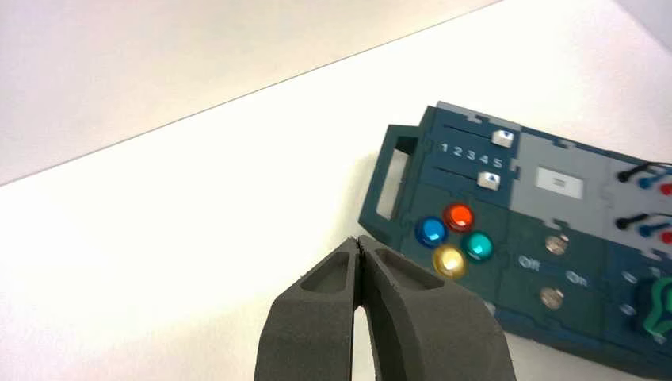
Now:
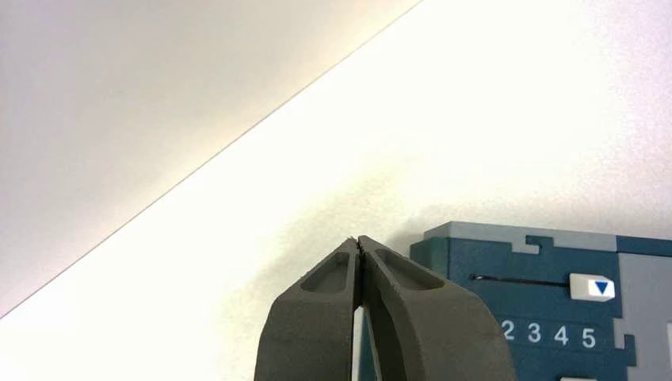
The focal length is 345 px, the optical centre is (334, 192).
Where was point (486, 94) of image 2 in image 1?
[474, 75]
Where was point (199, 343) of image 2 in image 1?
[274, 165]
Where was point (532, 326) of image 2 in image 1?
[471, 152]
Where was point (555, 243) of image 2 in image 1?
[490, 121]
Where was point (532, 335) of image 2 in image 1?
[469, 156]
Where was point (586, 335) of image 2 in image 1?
[497, 162]
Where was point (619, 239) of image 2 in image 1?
[523, 127]
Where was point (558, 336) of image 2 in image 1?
[482, 159]
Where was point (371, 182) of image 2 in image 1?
[395, 105]
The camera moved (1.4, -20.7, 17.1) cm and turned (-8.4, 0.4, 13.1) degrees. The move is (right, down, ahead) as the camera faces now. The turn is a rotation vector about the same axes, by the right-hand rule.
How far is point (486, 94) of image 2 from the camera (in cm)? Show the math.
Match in image 1: (474, 75)
Lens distortion: small
Corrected for the turn = (474, 75) rotated by (8.4, -0.4, -13.1) degrees = (443, -15)
Disparity in y = -15 - 94 = -109 px
Pixels from centre = -15 - 192 = -207 px
Depth = (focal length * move down - pixels from centre * move ahead) / disparity = (345 * (-20.7) - (-207) * 17.1) / (-109) = (-7141.5 - (-3539.7)) / (-109) = -3601.8 / (-109) = 33.0 cm
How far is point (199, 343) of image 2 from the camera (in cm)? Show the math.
Match in image 1: (274, 165)
Lens distortion: small
Corrected for the turn = (274, 165) rotated by (8.4, -0.4, -13.1) degrees = (260, 129)
Disparity in y = 129 - 343 = -214 px
Pixels from centre = 129 - 192 = -63 px
Depth = (focal length * move down - pixels from centre * move ahead) / disparity = (345 * (-20.7) - (-63) * 17.1) / (-214) = (-7141.5 - (-1077.3)) / (-214) = -6064.2 / (-214) = 28.3 cm
